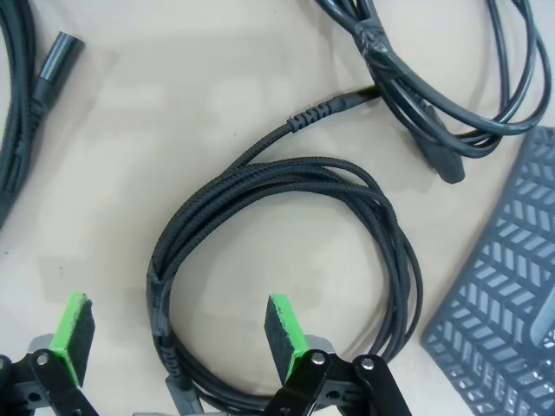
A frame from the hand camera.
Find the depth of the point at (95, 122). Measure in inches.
6

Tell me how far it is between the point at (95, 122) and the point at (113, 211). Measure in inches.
2

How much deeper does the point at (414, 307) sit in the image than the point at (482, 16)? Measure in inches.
2

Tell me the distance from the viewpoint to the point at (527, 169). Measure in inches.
5

